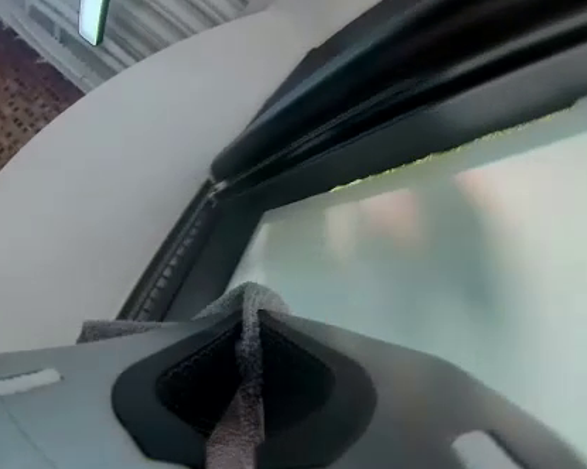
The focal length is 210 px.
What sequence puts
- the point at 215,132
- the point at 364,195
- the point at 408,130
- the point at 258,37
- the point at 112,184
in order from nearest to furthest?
the point at 408,130 < the point at 364,195 < the point at 112,184 < the point at 215,132 < the point at 258,37

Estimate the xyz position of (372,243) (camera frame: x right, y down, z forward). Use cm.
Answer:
(6.6, 0.8, 17.8)

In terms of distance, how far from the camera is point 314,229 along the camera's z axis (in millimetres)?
238

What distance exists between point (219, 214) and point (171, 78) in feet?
1.148

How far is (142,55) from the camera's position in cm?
113.1

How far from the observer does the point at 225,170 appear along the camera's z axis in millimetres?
283

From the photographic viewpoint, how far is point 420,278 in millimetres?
137

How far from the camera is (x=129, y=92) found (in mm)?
278

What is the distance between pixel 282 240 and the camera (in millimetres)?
267

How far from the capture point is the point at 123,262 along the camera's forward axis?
263mm

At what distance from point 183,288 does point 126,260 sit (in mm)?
120

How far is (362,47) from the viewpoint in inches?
5.37

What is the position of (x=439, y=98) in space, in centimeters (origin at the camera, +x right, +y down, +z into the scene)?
(10.0, -8.6, 11.5)

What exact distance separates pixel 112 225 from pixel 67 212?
0.074 meters

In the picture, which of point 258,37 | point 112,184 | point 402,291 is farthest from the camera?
point 258,37

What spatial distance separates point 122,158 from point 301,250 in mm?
327

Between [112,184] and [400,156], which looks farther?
[112,184]

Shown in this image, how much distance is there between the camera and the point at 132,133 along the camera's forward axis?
284mm

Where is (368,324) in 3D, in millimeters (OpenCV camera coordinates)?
(52, 61, 143)

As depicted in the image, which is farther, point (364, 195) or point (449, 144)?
point (364, 195)

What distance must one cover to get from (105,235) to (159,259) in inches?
3.77

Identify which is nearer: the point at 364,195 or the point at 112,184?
the point at 364,195

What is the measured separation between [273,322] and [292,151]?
15.5 cm
